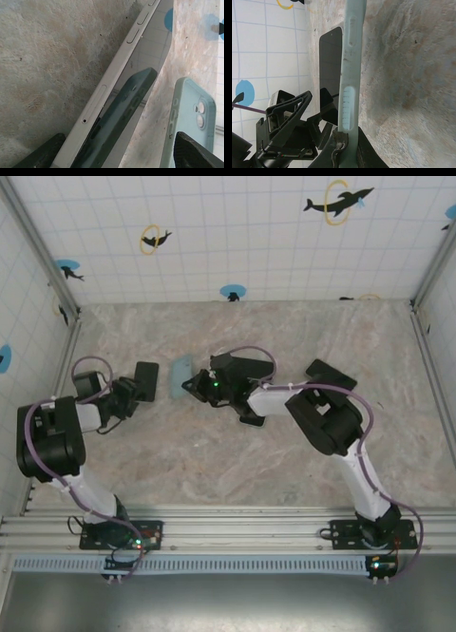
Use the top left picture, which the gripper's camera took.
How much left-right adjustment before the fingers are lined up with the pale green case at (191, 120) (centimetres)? It comes to 7.9 centimetres to the right.
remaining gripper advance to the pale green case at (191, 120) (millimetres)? Roughly 83 millimetres ahead of the tips.
